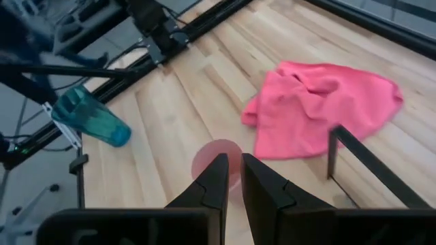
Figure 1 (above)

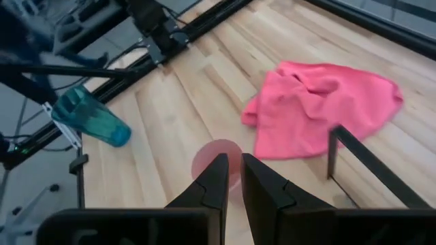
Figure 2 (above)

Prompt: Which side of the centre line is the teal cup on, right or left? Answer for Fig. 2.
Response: left

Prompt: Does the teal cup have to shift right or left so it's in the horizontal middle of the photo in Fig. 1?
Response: right

